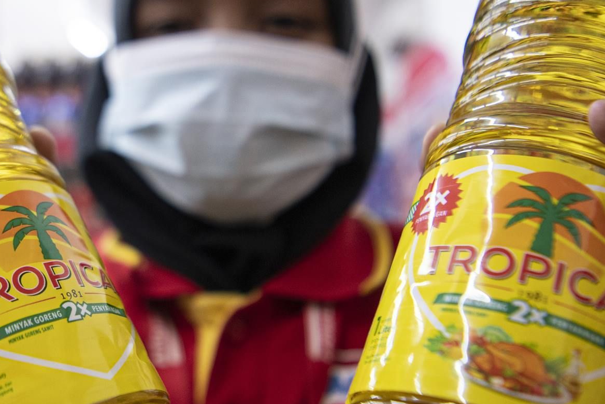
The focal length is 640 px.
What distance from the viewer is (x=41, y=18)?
6.34 m

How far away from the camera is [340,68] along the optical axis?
136 centimetres

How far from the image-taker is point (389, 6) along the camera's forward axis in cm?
965

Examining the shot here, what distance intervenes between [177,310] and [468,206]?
759 millimetres

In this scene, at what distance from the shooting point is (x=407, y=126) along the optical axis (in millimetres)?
5471

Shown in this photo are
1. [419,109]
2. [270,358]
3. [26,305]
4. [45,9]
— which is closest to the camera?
[26,305]

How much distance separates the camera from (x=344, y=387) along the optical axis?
105cm

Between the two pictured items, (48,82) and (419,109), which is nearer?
(48,82)

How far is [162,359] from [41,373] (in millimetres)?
572

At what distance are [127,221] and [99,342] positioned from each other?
76cm

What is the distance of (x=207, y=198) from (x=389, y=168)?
16.7 feet

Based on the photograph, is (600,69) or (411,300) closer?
(411,300)

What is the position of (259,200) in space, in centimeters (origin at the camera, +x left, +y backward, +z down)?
(9, -125, 0)

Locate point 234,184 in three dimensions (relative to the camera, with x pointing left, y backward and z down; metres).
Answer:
(0.13, -1.21, -0.03)

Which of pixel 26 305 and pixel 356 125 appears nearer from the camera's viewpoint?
pixel 26 305

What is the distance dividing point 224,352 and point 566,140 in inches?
24.9

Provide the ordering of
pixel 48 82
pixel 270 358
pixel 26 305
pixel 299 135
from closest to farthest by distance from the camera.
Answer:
pixel 26 305, pixel 270 358, pixel 299 135, pixel 48 82

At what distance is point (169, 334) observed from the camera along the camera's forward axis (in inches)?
44.6

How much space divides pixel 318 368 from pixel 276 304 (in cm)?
15

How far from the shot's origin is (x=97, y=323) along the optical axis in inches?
22.5

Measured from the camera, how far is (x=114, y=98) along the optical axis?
1350 millimetres

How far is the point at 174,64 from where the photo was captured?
1.26 meters

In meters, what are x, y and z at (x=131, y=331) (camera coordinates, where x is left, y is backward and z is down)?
(0.17, -0.61, 0.13)
